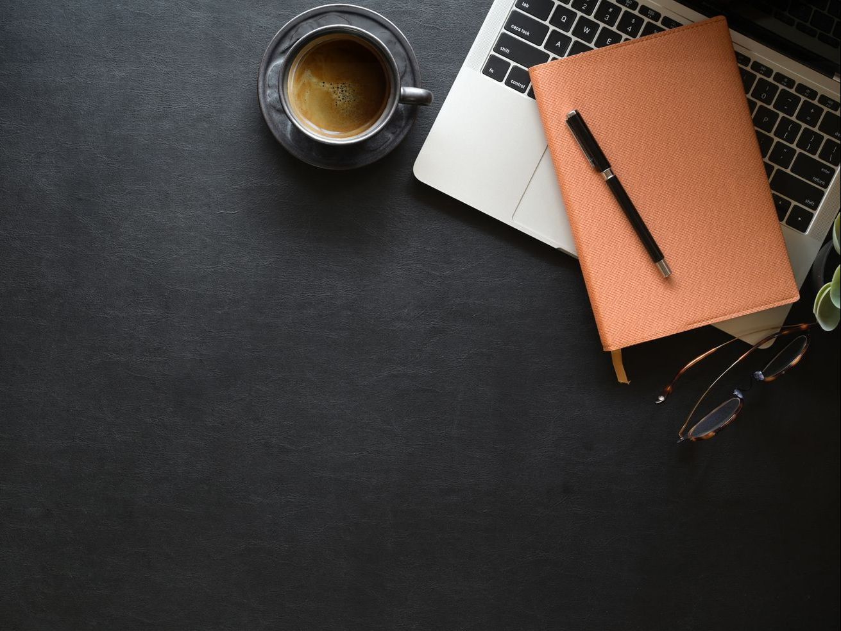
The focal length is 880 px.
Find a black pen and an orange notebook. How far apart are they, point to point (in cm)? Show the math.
Black pen: pixel (614, 187), depth ≈ 62.7 cm
Orange notebook: pixel (665, 181), depth ≈ 63.1 cm
Offset in the image plane ≈ 3.8 cm
Depth offset = 63.1 - 62.7 = 0.4 cm
Total distance = √(offset in the image plane² + depth offset²) = √(3.8² + 0.4²) = 3.8 cm
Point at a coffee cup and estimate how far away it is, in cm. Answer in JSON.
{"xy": [343, 85], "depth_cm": 62.4}
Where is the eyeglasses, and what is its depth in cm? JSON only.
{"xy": [738, 395], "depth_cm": 66.8}
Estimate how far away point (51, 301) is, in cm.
66.4
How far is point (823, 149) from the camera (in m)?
0.64
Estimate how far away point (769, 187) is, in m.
0.63
